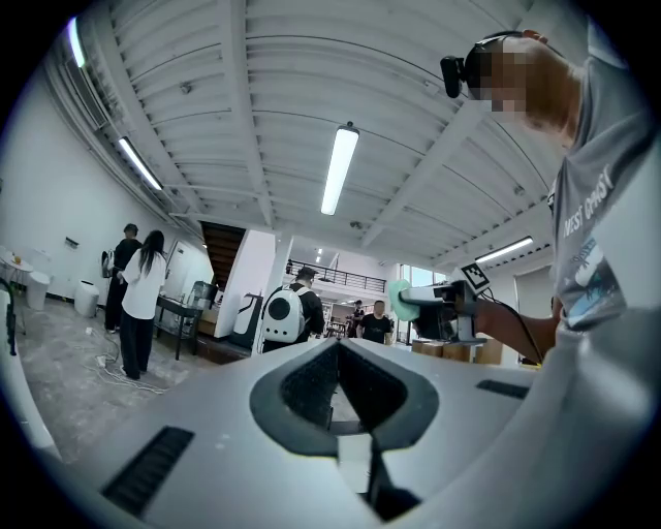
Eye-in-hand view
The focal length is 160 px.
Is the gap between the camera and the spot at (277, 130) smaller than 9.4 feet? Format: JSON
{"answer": true}

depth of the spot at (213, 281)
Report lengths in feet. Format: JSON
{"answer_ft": 13.6}

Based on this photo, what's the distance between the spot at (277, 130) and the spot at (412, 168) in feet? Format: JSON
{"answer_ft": 5.0}

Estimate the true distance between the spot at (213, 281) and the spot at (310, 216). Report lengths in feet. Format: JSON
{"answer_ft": 12.5}

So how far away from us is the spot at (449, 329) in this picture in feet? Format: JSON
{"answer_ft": 0.8}

